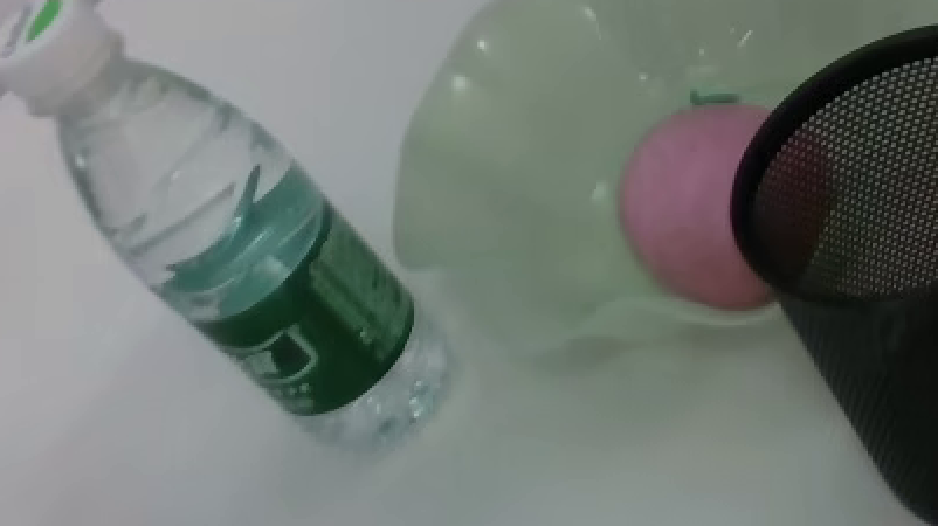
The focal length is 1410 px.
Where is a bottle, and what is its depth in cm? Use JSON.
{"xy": [188, 188], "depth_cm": 41.3}
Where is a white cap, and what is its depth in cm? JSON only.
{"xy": [52, 45], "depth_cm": 38.0}
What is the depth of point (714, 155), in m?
0.416
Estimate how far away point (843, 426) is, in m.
0.408
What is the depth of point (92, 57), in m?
0.388
